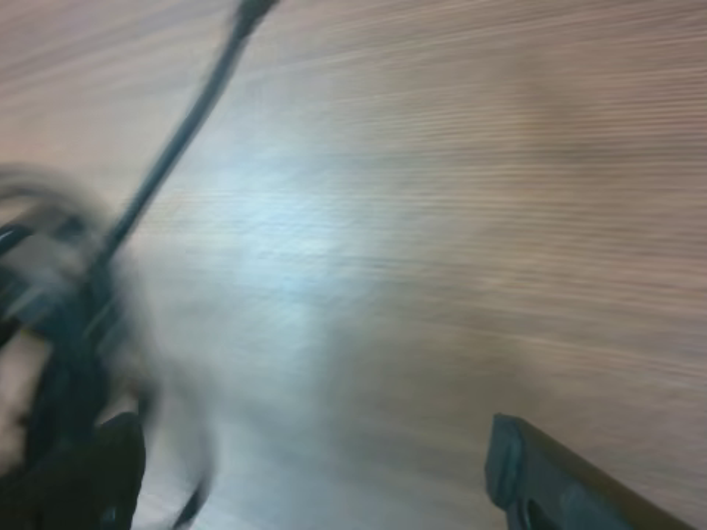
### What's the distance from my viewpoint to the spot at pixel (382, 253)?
21.6 cm

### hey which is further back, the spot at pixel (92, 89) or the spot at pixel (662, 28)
the spot at pixel (92, 89)

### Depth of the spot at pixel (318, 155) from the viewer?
23.5 cm

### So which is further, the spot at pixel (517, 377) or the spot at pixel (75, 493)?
the spot at pixel (517, 377)

